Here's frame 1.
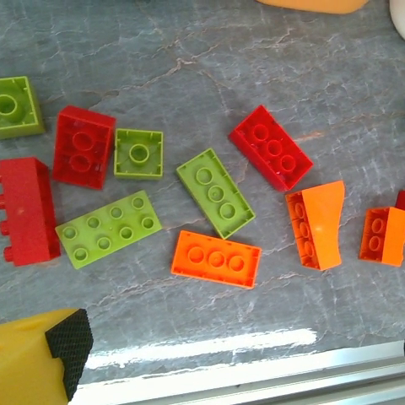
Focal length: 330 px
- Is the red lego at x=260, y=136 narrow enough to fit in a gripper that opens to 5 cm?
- yes
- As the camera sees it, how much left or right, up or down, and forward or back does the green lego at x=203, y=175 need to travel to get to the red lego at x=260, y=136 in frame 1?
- 4.3 cm to the right; 3.1 cm up; 1.0 cm forward
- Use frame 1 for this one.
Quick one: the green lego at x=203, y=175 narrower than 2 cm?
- no
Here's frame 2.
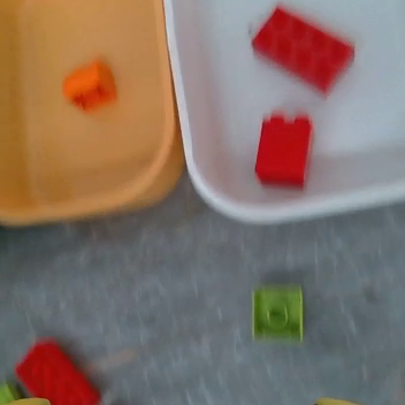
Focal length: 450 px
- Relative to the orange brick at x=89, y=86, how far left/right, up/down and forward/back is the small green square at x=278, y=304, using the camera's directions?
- 13.2 cm to the right; 15.7 cm down; 4.8 cm back
